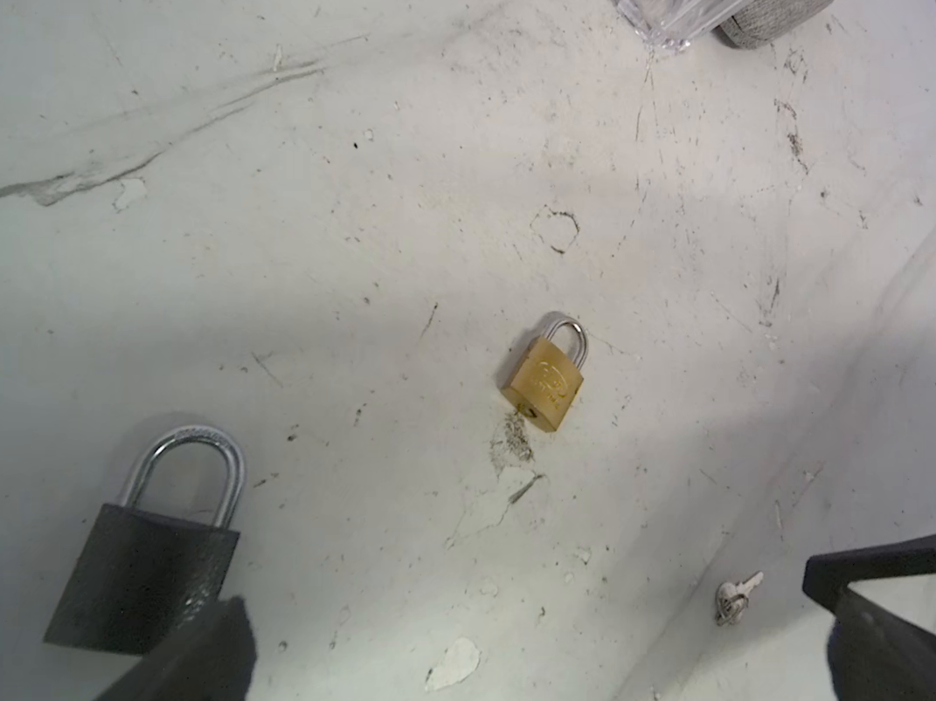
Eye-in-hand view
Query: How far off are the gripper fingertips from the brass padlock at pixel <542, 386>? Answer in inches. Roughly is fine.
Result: 5
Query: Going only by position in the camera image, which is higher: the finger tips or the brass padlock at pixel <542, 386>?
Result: the brass padlock at pixel <542, 386>
